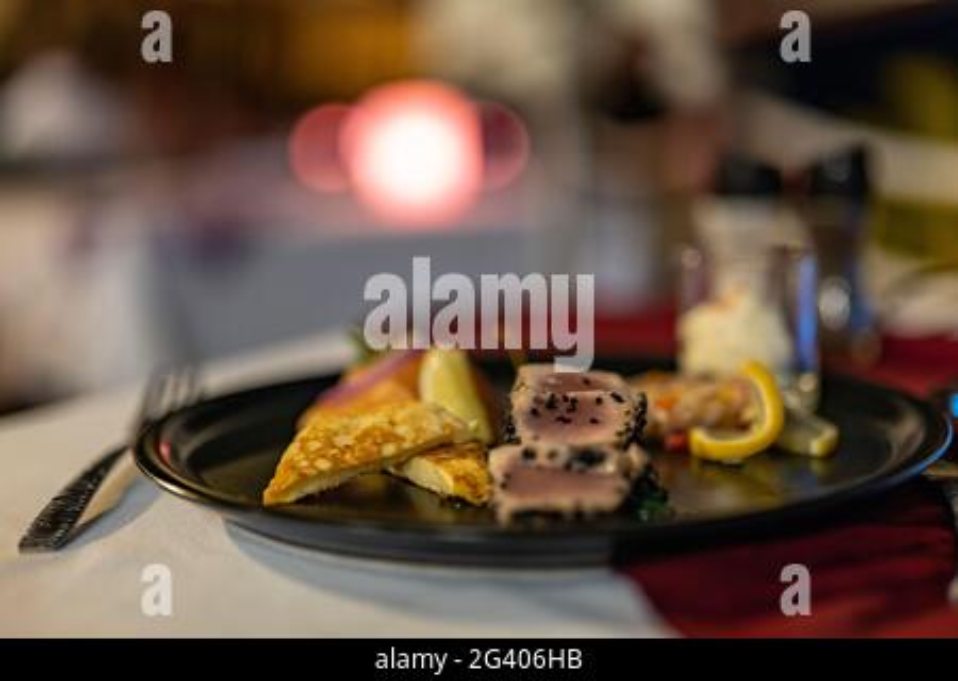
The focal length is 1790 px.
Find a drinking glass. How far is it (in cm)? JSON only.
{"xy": [752, 316], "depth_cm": 80.6}
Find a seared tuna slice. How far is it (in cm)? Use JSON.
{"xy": [563, 479], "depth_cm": 56.7}
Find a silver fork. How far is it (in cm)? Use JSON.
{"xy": [96, 473], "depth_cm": 65.3}
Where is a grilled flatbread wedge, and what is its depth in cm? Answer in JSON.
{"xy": [358, 447], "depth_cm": 61.9}
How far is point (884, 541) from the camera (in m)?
0.580
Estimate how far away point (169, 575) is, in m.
0.565
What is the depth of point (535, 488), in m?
0.564
